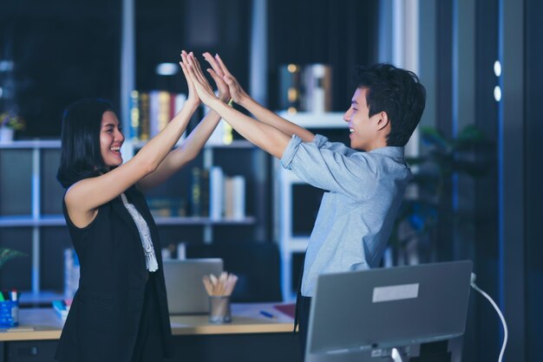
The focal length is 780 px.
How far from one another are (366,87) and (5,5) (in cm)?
434

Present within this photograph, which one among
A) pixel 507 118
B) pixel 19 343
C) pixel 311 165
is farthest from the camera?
pixel 507 118

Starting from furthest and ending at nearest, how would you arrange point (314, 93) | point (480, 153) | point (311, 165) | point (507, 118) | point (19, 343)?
point (314, 93), point (480, 153), point (507, 118), point (19, 343), point (311, 165)

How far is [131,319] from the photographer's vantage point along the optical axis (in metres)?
2.57

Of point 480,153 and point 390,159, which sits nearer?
point 390,159

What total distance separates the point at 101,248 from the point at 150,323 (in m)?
0.31

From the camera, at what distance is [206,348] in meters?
3.03

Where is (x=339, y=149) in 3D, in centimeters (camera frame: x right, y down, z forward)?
(21, -10, 239)

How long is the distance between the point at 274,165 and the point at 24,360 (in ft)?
10.4

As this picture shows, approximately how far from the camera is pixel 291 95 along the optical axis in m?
5.48

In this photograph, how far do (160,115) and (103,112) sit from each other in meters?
2.76

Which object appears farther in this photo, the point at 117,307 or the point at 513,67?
the point at 513,67

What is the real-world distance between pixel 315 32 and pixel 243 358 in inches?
140

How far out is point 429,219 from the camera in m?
4.57

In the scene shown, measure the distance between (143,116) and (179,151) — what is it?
2587mm

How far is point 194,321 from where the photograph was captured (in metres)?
3.11

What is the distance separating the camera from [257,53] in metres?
5.89

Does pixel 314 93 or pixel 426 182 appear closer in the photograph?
pixel 426 182

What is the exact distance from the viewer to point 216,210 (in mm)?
5617

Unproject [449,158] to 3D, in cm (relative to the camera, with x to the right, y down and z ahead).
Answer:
(100, -12, 436)

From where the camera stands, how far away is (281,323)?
10.1 feet

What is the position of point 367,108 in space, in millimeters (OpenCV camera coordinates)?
(289, -219, 2352)

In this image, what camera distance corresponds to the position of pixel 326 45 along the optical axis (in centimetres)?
607
